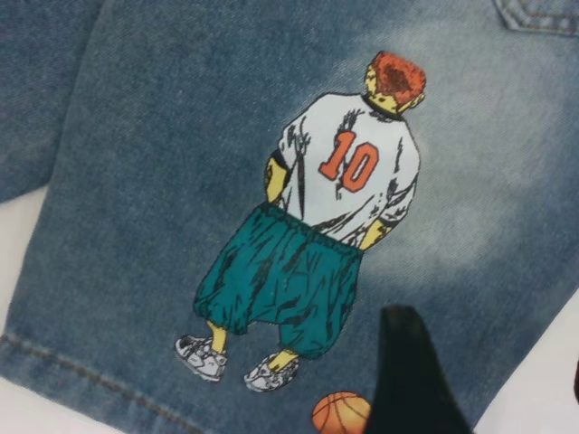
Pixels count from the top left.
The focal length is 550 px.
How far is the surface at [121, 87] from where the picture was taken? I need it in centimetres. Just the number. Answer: 24
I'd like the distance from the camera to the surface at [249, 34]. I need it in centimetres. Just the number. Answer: 23
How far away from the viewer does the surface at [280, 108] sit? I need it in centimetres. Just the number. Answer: 23
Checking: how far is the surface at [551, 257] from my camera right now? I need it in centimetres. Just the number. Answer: 26
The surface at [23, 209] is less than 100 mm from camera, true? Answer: No
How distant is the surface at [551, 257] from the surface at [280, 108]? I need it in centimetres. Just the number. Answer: 14
